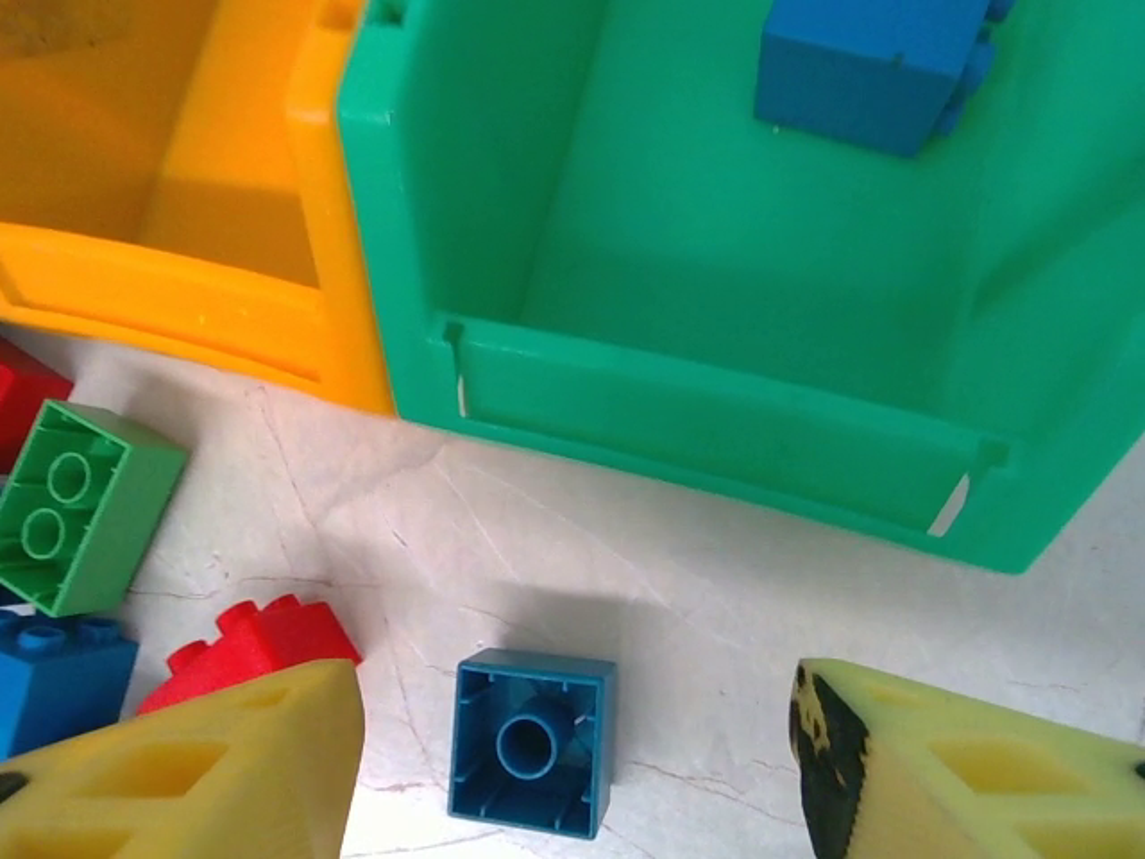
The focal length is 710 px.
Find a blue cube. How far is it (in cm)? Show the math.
Pixel: (881, 76)
Endpoints: (759, 78), (983, 78)
Span in pixels = 983 - 759 = 224 px
Actual span: about 4.3 cm
Distance from the camera = focal length * actual span / span in pixels = 710 * 4.3 / 224 = 13.6 cm
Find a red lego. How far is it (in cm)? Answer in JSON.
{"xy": [279, 636], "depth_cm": 15.8}
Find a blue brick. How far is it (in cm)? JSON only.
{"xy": [534, 720], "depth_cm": 14.5}
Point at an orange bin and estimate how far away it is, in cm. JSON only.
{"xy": [176, 210], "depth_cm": 20.2}
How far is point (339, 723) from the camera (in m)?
0.085
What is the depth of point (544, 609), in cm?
17.0
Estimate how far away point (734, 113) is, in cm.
17.1
